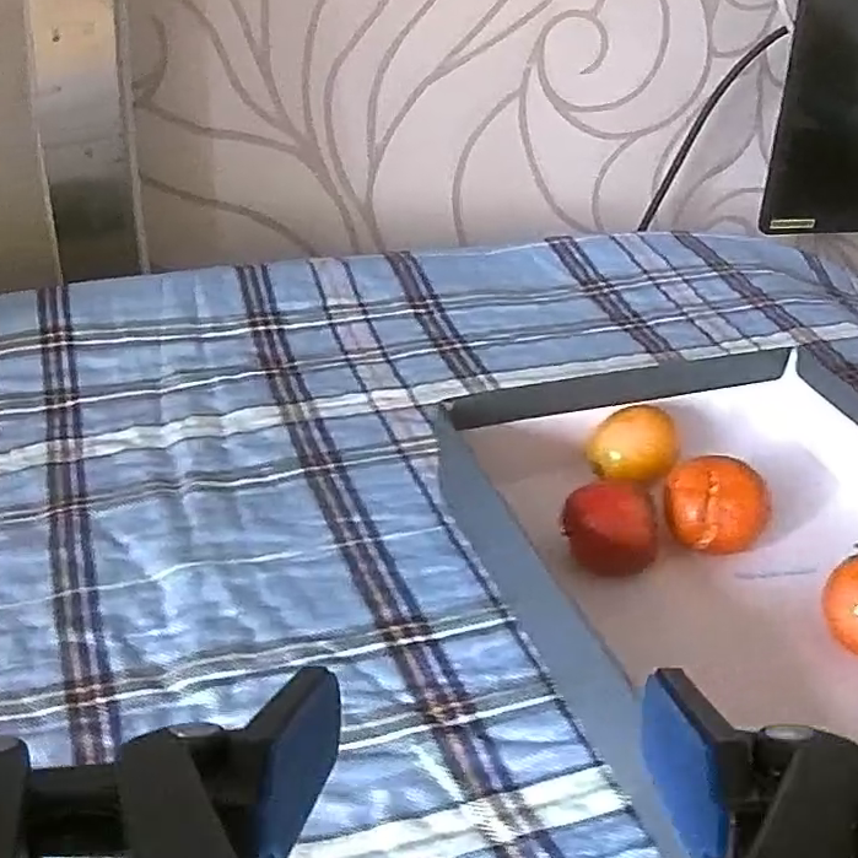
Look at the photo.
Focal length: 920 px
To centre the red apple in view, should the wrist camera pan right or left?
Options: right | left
right
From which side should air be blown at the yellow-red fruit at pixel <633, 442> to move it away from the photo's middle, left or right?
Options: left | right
left
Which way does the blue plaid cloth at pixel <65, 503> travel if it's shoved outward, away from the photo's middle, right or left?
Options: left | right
left
